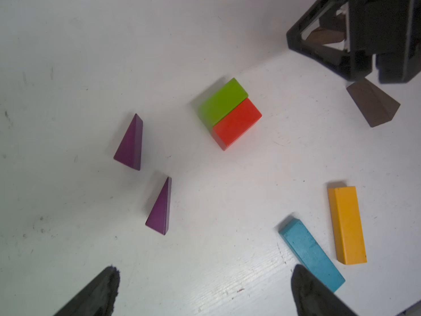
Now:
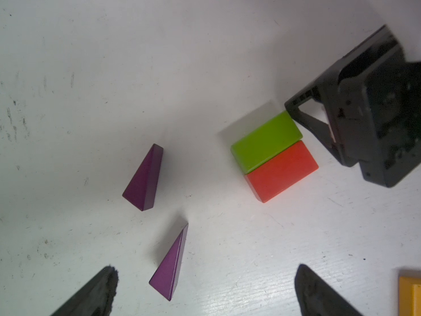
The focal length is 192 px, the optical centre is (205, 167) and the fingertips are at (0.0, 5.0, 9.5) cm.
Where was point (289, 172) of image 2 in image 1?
[241, 123]
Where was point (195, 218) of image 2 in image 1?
[176, 173]
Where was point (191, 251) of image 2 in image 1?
[176, 200]
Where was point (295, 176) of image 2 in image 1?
[246, 125]
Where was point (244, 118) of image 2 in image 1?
[205, 90]
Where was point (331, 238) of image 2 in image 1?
[279, 170]
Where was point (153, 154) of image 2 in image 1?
[136, 121]
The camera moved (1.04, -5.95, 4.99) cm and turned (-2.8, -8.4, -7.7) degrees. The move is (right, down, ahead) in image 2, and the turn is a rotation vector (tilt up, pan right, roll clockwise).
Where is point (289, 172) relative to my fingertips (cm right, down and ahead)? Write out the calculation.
In image 1: (241, 123)
Lens distortion: small, but non-square pixels can throw off triangulation
Estimated depth ≈ 17.5 cm
Right of the camera = (x − centre x) × depth / focal length = (289 − 205) × 17.5 / 192 = 7.7 cm
Down from the camera = (y − centre y) × depth / focal length = (172 − 167) × 17.5 / 192 = 0.5 cm
Offset = (right, down, depth) − fingertips = (7.7, 0.5, 17.5) − (0.0, 5.0, 9.5) = (7.7, -4.5, 8.0) cm
Between the fingers? no
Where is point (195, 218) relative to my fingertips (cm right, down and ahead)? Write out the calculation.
In image 1: (176, 173)
Lens distortion: small
Without the rotation = (176, 173) rotated by (2.8, 8.4, 7.7) degrees = (204, 162)
Parallax in y = 162 − 218 = -56 px
Pixels from centre = 162 − 167 = -5 px
Depth = (focal length × move down − pixels from centre × move ahead) / parallax = (192 × (-5.95) − (-5) × 4.99) / (-56) = (-1142.4 − (-24.95)) / (-56) = -1117.45 / (-56) = 20.0 cm
Right of the camera ≈ -1.1 cm
Down from the camera ≈ 5.0 cm
Offset = (right, down, depth) − fingertips = (-1.1, 5.0, 20.0) − (0.0, 5.0, 9.5) = (-1.1, 0.0, 10.5) cm
Between the fingers? no
